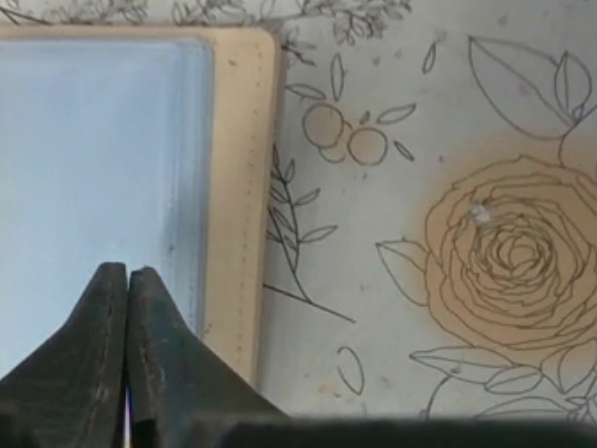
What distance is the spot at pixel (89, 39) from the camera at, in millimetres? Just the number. 180
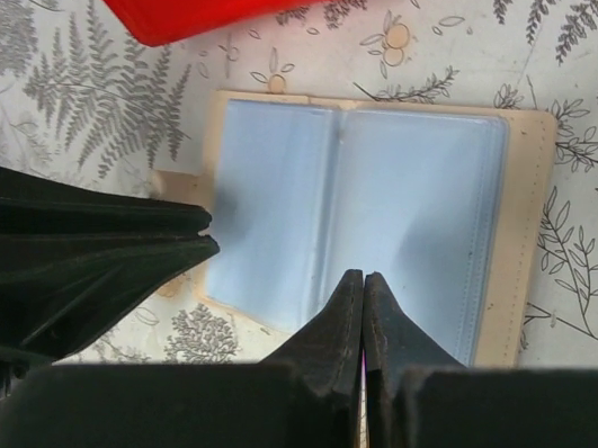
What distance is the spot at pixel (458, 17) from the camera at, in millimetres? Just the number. 172
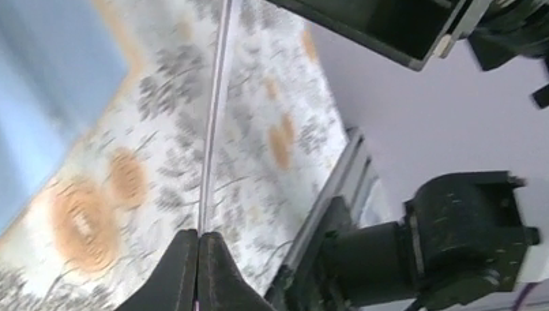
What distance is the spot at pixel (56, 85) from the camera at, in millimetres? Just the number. 236
